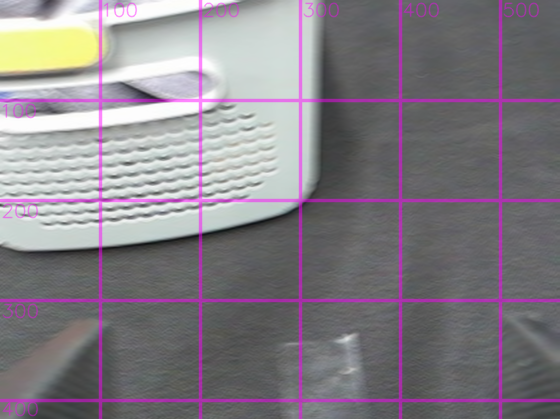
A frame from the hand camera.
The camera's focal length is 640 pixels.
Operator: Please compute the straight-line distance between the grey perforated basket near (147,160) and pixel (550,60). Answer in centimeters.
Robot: 36.5
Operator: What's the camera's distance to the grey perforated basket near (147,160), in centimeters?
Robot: 37.6
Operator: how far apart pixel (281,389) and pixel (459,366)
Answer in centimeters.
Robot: 10.4
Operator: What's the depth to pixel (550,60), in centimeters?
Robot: 54.4
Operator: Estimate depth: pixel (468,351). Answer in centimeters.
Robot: 38.2
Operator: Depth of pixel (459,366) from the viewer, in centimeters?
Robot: 37.7
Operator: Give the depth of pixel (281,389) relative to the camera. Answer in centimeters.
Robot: 37.4
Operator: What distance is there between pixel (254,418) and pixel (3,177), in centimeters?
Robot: 19.8
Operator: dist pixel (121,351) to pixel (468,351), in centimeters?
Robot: 20.8
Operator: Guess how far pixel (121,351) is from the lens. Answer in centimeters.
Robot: 39.5
